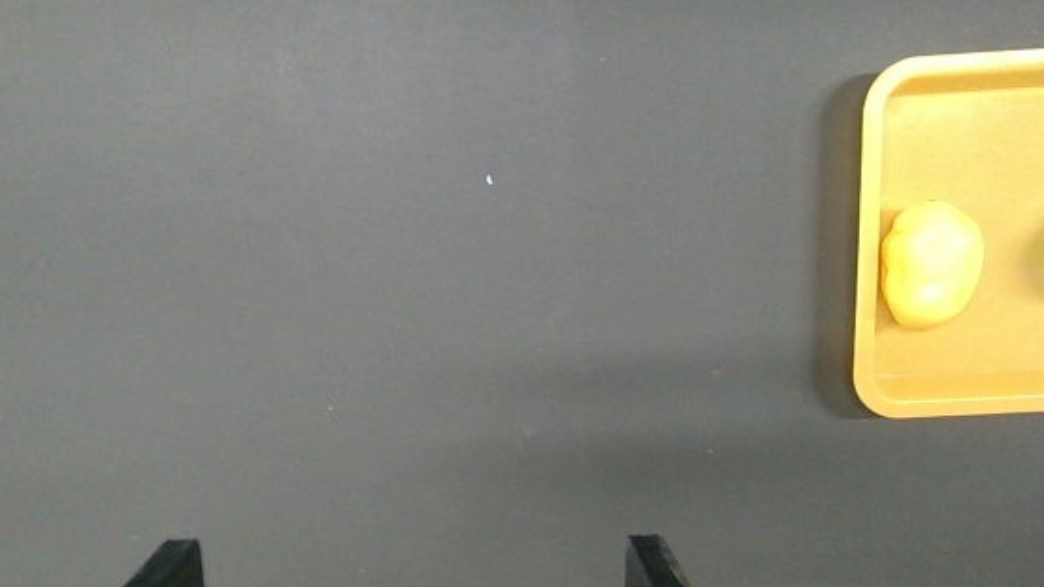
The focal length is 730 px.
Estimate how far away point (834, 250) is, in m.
0.551
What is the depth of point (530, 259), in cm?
55.9
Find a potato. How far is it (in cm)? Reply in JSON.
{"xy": [933, 265], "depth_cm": 50.0}
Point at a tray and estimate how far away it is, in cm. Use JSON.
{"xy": [979, 118], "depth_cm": 53.0}
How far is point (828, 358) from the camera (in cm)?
56.5
